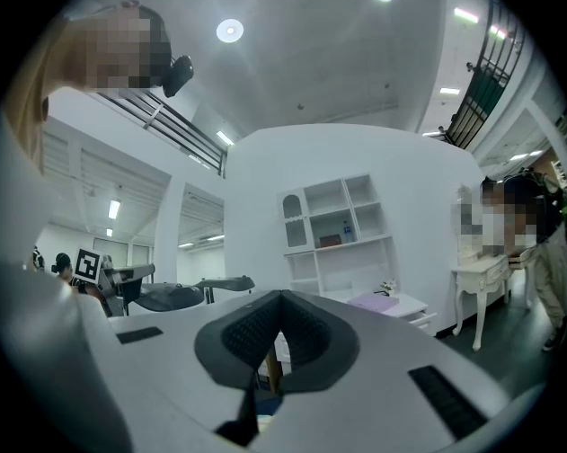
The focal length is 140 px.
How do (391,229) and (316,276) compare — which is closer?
(391,229)

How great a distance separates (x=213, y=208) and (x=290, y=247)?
273.8 cm

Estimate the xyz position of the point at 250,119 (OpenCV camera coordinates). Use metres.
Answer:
(-1.255, -4.064, 4.250)

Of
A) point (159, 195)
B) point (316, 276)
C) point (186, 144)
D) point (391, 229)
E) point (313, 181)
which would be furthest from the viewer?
point (159, 195)

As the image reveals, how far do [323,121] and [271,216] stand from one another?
538.7 cm

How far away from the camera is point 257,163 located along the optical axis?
222.5cm

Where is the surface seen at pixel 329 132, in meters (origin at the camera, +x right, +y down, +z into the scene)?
(0.717, -1.460, 1.801)

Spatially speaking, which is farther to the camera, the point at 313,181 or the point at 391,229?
the point at 313,181

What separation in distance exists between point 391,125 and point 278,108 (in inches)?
200.01

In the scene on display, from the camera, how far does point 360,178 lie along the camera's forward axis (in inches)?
49.99

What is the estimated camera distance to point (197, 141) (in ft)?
7.555

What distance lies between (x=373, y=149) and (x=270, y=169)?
1531 mm

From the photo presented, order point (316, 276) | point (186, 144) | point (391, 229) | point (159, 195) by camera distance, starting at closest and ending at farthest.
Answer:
point (391, 229) < point (316, 276) < point (186, 144) < point (159, 195)

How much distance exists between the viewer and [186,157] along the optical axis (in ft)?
5.601

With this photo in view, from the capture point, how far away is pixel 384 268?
1186 millimetres

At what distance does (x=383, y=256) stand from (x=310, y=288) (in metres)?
0.852

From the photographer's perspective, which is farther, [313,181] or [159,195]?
[159,195]

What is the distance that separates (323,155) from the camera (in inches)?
68.87

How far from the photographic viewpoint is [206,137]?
7.728 ft

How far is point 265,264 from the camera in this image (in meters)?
1.743

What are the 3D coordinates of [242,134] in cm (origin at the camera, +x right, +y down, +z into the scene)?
(-139.2, -310.5, 394.0)

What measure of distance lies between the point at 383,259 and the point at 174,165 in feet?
9.373

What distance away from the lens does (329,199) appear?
4.991 feet
